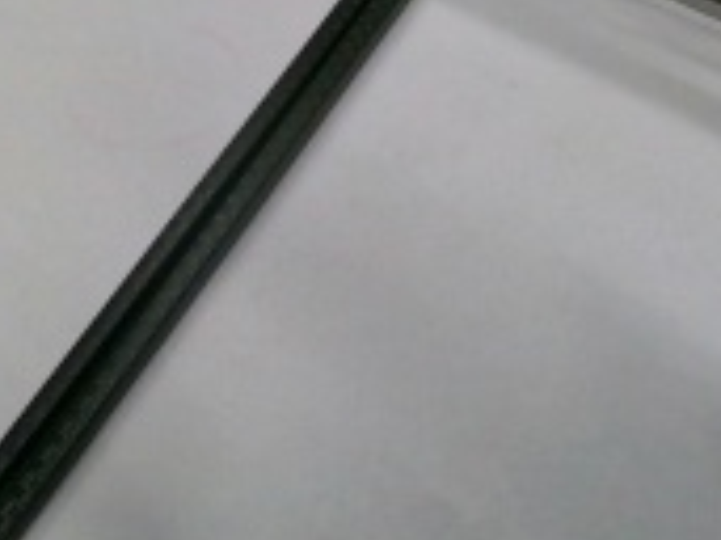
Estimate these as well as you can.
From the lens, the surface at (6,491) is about 13.8 centimeters away.
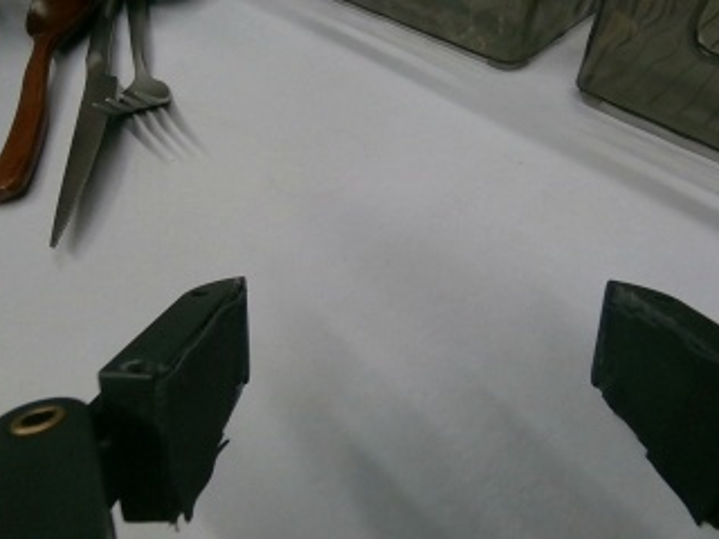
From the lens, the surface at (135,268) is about 16.6 centimeters away.
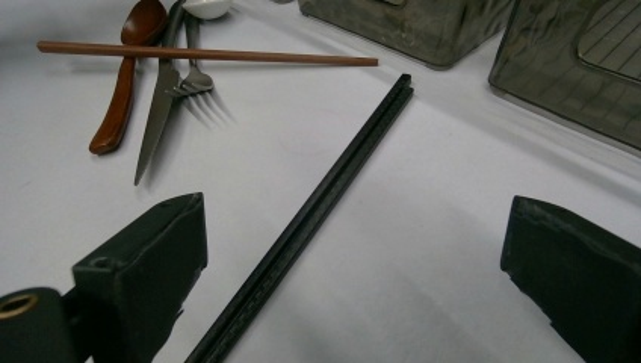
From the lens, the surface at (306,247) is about 14.1 centimeters away.
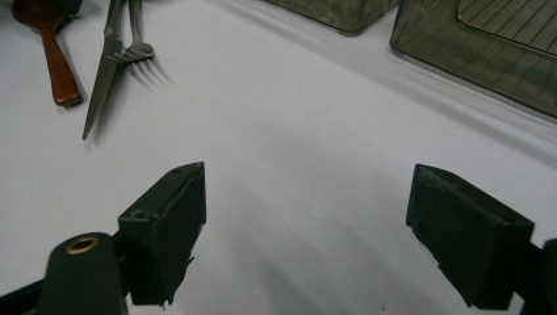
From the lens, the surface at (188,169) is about 8.8 centimeters away.
